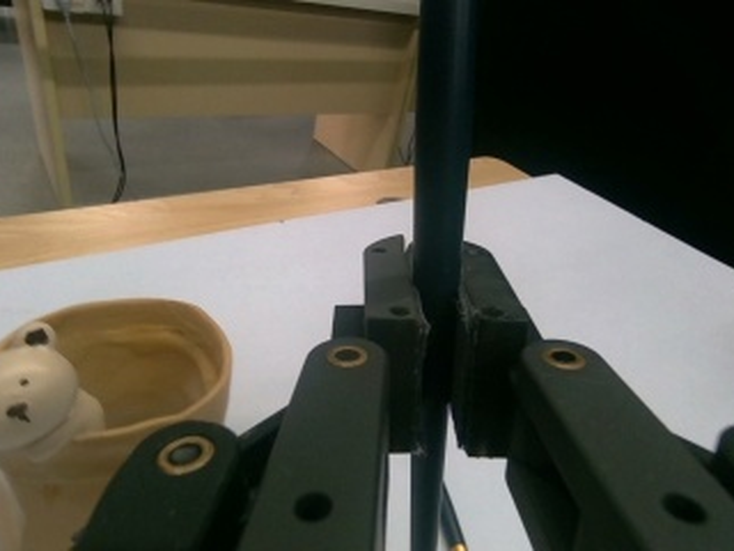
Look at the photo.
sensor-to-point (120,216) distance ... 413 mm
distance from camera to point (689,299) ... 433 mm
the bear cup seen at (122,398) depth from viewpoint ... 210 mm
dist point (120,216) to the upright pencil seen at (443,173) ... 397 mm
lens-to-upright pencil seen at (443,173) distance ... 82 mm
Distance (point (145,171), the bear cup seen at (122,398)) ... 1866 mm
